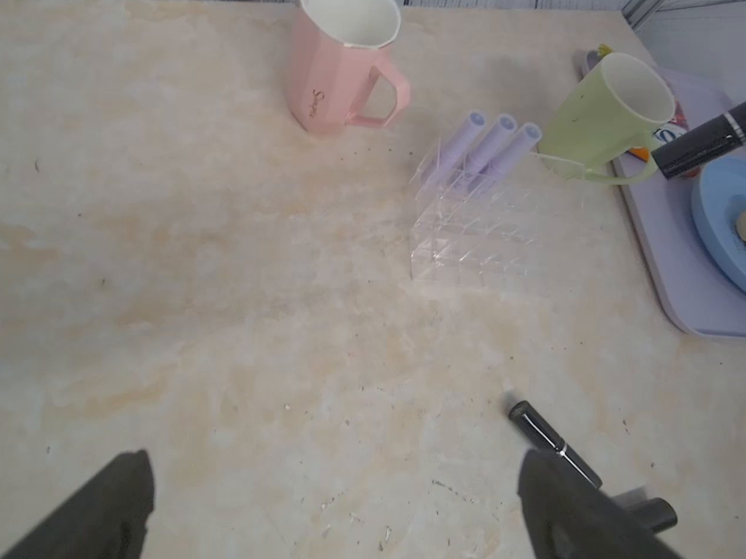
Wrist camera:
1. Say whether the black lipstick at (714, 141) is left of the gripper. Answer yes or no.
no
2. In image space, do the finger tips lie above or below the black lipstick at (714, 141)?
below
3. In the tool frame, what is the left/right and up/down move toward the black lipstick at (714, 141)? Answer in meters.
0.217 to the right; 0.034 up
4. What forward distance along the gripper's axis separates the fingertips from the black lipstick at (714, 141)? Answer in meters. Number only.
0.158
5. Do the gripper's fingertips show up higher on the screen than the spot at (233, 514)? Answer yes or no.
yes
